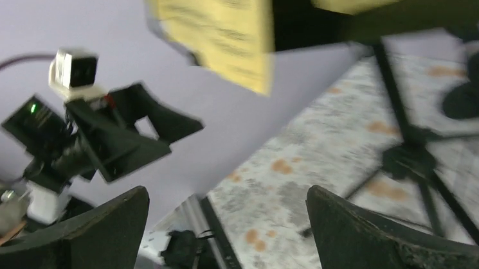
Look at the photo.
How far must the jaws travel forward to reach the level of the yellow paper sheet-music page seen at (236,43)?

Looks like 14.8 cm.

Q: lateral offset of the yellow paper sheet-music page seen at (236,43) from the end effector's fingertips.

Maybe 0.8 cm right.

